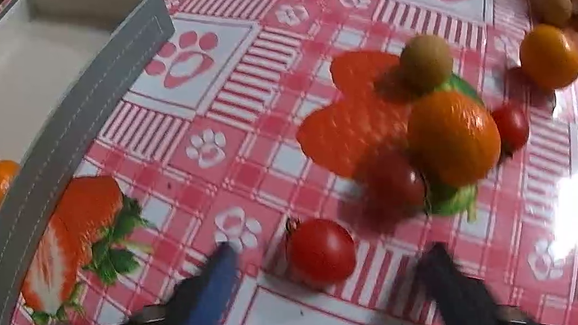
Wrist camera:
1. Using column numbers that increase to the right, is the column of the small brown-green round fruit at (x=425, y=60) the bigger number compared with the red cherry tomato at (x=322, y=255)?
yes
2. If the red cherry tomato at (x=322, y=255) and the small brown-green round fruit at (x=425, y=60) traded places, would the small brown-green round fruit at (x=425, y=60) then be on the left or right of the red cherry tomato at (x=322, y=255) in the photo?
left
